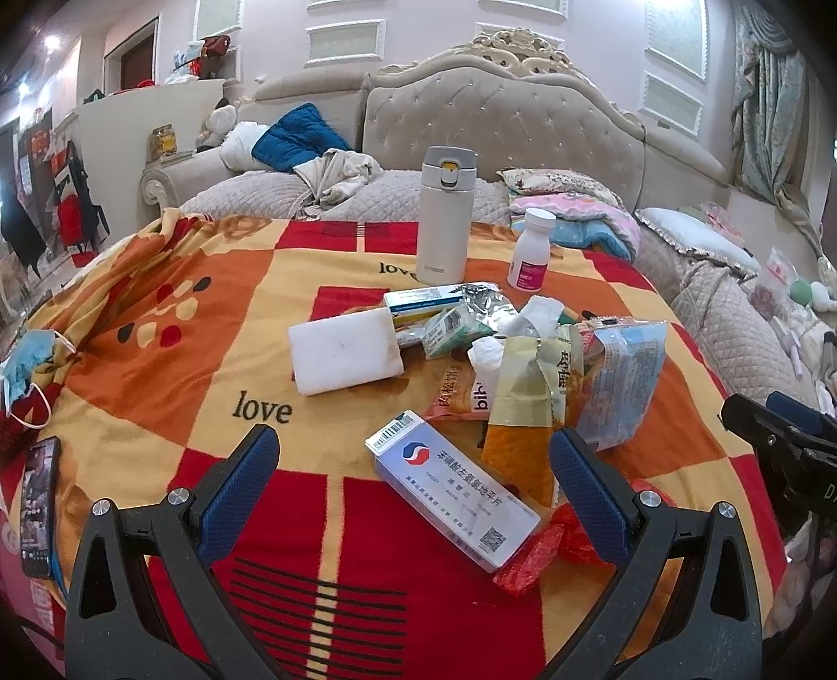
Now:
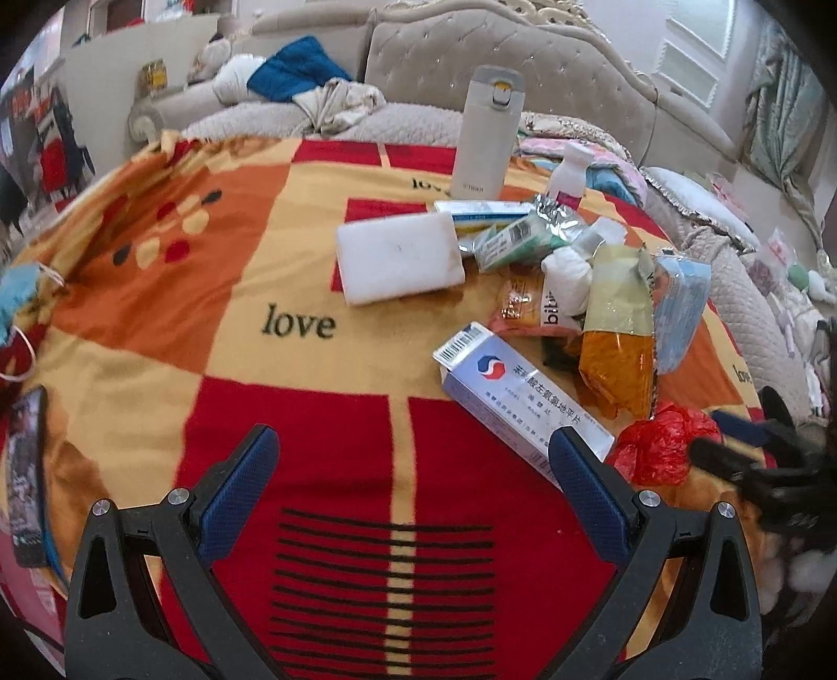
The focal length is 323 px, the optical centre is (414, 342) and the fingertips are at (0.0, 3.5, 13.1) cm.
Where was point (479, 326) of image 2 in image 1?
[412, 414]
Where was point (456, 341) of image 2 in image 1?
[388, 429]
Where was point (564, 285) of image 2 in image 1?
[484, 375]
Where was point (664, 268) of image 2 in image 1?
[601, 341]
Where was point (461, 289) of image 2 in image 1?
[406, 376]
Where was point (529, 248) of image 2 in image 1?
[462, 336]
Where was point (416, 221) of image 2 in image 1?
[357, 319]
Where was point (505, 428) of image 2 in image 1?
[424, 508]
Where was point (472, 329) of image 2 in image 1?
[404, 417]
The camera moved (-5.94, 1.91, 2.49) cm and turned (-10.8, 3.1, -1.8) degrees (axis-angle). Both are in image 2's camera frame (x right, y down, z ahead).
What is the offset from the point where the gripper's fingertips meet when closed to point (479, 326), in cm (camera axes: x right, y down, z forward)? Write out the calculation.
Same point in image 1: (412, 414)
Lens distortion: small
With the camera's turn undone = (412, 414) rotated by (10.8, -3.1, 1.8) degrees = (393, 352)
Parallax in x = 393 - 479 = -86 px
Pixels from centre = 393 - 414 = -21 px
Depth = (focal length · move right - pixels from centre · move ahead) / parallax = (323 · (-5.94) - (-21) · 2.49) / (-86) = (-1918.62 - (-52.29)) / (-86) = -1866.33 / (-86) = 21.7 cm
Right of the camera = (x - centre x) · depth / focal length = (479 - 414) · 21.7 / 323 = 4.4 cm
Down from the camera = (y - centre y) · depth / focal length = (326 - 342) · 21.7 / 323 = -1.1 cm
Offset = (right, down, depth) - fingertips = (4.4, -1.1, 21.7) - (0.0, 3.5, 13.1) = (4.4, -4.6, 8.6) cm
If I closed now, would that point be between the fingertips? no
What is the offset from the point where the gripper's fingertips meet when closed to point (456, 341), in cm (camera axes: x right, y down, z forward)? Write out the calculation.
Same point in image 1: (388, 429)
Lens distortion: small
With the camera's turn undone = (388, 429) rotated by (10.8, -3.1, 1.8) degrees = (370, 365)
Parallax in x = 370 - 456 = -86 px
Pixels from centre = 370 - 414 = -44 px
Depth = (focal length · move right - pixels from centre · move ahead) / parallax = (323 · (-5.94) - (-44) · 2.49) / (-86) = (-1918.62 - (-109.56)) / (-86) = -1809.06 / (-86) = 21.0 cm
Right of the camera = (x - centre x) · depth / focal length = (456 - 414) · 21.0 / 323 = 2.7 cm
Down from the camera = (y - centre y) · depth / focal length = (341 - 342) · 21.0 / 323 = -0.1 cm
Offset = (right, down, depth) - fingertips = (2.7, -0.1, 21.0) - (0.0, 3.5, 13.1) = (2.7, -3.6, 7.9) cm
If I closed now, would that point be between the fingertips? no
